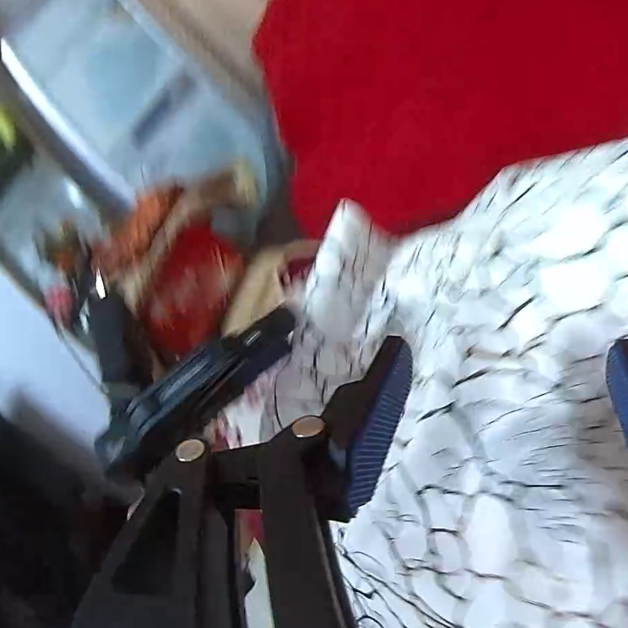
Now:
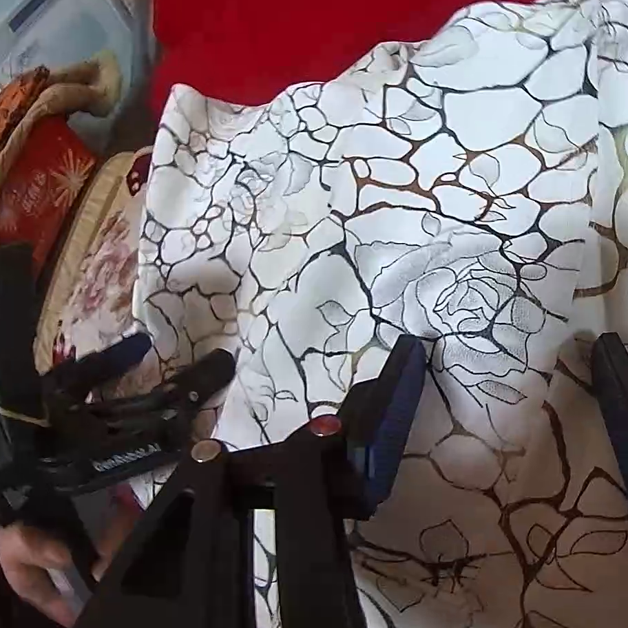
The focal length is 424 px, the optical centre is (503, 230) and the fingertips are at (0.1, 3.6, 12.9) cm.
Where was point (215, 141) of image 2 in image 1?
[379, 267]
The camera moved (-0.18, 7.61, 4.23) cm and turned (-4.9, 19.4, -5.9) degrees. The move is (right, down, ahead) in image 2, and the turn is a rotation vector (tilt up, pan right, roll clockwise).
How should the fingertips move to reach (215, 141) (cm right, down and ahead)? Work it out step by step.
In image 1: (379, 267)
Lens distortion: too large to triangulate
Estimated depth ≈ 24.8 cm
Right of the camera ≈ -20.6 cm
Down from the camera ≈ -6.4 cm
Offset = (right, down, depth) - fingertips = (-20.6, -6.4, 24.8) - (0.1, 3.6, 12.9) = (-20.7, -10.0, 11.9) cm
If I closed now, would that point be between the fingertips? no
